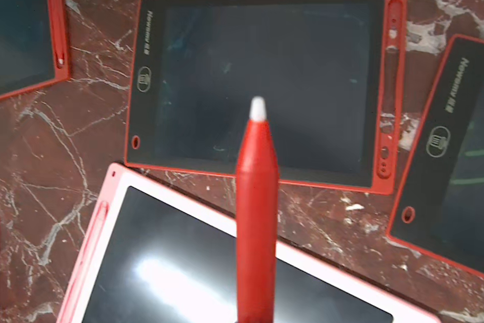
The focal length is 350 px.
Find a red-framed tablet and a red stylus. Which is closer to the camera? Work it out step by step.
Red-framed tablet: at (307, 48), depth ≈ 27.0 cm
Red stylus: at (256, 179), depth ≈ 7.4 cm
Compare the depths: 7.4 < 27.0
Answer: red stylus
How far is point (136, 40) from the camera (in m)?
0.309
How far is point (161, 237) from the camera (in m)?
0.292
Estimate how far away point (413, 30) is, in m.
0.255
